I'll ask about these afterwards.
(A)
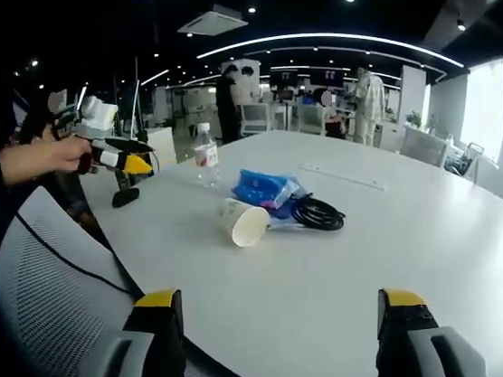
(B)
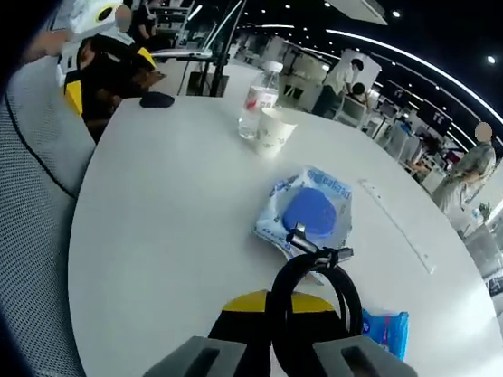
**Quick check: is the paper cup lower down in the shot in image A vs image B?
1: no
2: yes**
2: yes

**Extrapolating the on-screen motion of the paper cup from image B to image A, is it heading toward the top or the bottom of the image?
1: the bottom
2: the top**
1: the bottom

